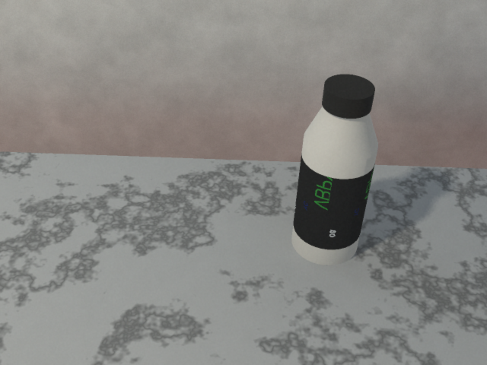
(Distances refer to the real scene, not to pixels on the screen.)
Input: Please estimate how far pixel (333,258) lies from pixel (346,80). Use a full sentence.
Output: A string stretched from pixel (333,258) to pixel (346,80) would measure 4.9 inches.
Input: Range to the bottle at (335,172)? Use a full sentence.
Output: The distance from the camera to the bottle at (335,172) comes out to 15.2 inches.
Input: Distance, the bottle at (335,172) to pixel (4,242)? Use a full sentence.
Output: The distance of the bottle at (335,172) from pixel (4,242) is about 9.2 inches.
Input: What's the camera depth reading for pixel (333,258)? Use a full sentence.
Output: The distance from the camera to pixel (333,258) comes out to 16.9 inches.
